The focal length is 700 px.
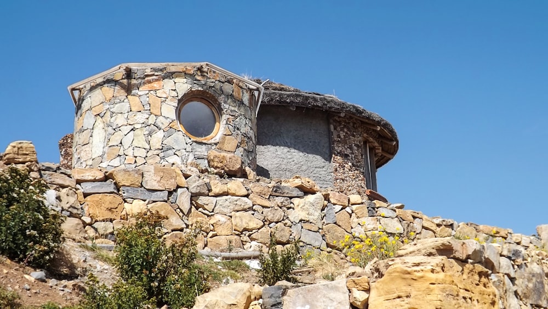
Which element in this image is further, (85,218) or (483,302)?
(85,218)

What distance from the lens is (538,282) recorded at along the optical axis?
8625 mm

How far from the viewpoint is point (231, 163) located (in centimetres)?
1162

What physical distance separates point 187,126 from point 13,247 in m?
4.62

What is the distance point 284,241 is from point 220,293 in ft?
11.8

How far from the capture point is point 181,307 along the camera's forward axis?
7.46m

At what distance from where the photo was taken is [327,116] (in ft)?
50.9

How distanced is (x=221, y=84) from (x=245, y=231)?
3.01 m

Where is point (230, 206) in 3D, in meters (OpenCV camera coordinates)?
(-0.68, 0.81, 10.90)

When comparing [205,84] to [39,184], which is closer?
[39,184]

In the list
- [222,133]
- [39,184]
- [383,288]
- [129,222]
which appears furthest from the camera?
[222,133]

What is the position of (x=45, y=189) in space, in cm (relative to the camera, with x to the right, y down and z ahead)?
(-283, 43, 866)

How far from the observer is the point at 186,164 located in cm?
1161

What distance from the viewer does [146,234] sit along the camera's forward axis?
8.24m

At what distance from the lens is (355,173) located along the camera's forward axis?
50.9 feet

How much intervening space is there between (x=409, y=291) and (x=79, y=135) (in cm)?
773

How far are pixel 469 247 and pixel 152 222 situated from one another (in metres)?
3.87

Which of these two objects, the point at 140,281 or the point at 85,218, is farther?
the point at 85,218

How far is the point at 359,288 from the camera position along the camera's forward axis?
7.33 metres

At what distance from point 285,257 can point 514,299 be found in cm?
273

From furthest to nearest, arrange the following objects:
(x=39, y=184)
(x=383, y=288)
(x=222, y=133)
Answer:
(x=222, y=133) > (x=39, y=184) > (x=383, y=288)

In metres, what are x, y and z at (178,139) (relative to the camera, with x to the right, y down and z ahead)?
(-1.61, -0.26, 11.83)

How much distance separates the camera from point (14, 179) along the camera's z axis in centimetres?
858
